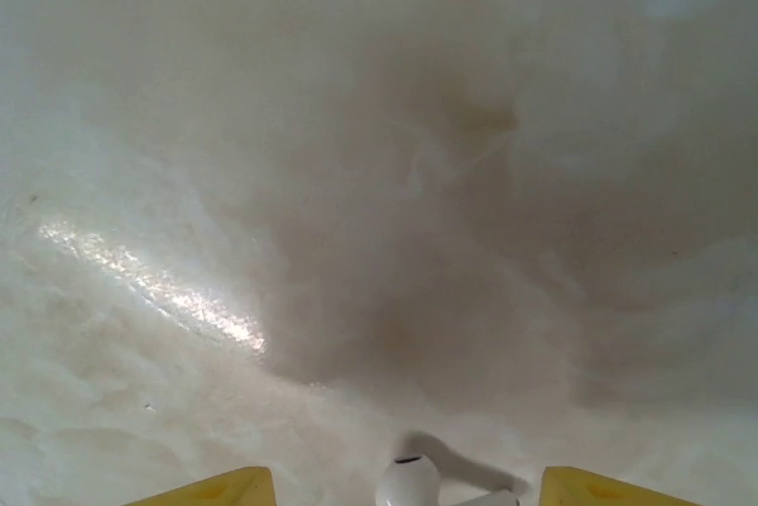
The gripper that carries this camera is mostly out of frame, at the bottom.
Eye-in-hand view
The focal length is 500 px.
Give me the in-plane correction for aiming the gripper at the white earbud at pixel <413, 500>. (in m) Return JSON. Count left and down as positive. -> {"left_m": -0.002, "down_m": 0.018}
